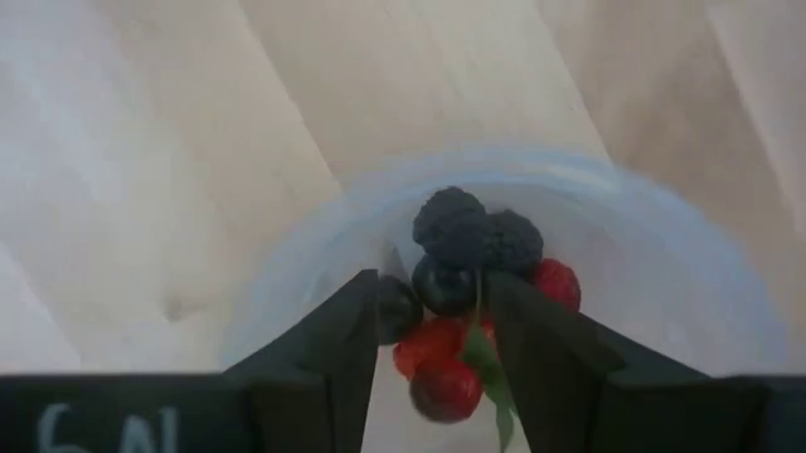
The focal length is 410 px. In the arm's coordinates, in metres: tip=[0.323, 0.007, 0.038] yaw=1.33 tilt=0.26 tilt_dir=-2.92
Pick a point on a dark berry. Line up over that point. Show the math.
Dark berry: pixel (443, 283)
Spot straight below the gripper: (445, 271)
Offset right in the image: about 0.000 m
Offset up in the image: about -0.004 m
Image right, in the arm's axes = (cos(yaw), sin(yaw)) = (cos(1.33), sin(1.33)) = (0.238, 0.971)
Image up, in the arm's axes = (-sin(yaw), cos(yaw)) = (-0.971, 0.238)
Move = offset right * image right + offset up * image up = 0.000 * (0.238, 0.971) + (-0.004) * (-0.971, 0.238) = (0.004, -0.001) m
New position = tip + move = (0.323, 0.007) + (0.004, -0.001) = (0.327, 0.006) m
Distance to move = sqrt(0.004^2 + (-0.001)^2) = 0.004 m
Lined up already (within 0.02 m)? 0.004 < 0.02, so yes
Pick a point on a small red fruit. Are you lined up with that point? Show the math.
Small red fruit: pixel (567, 291)
Spot straight below the gripper: (445, 271)
Offset right in the image: about 0.041 m
Offset up in the image: about -0.006 m
Image right, in the arm's axes = (cos(yaw), sin(yaw)) = (cos(1.33), sin(1.33)) = (0.238, 0.971)
Image up, in the arm's axes = (-sin(yaw), cos(yaw)) = (-0.971, 0.238)
Move = offset right * image right + offset up * image up = 0.041 * (0.238, 0.971) + (-0.006) * (-0.971, 0.238) = (0.016, 0.038) m
New position = tip + move = (0.323, 0.007) + (0.016, 0.038) = (0.339, 0.045) m
Distance to move = sqrt(0.016^2 + 0.038^2) = 0.041 m
Lined up (within 0.02 m)? 0.041 >= 0.02, so no
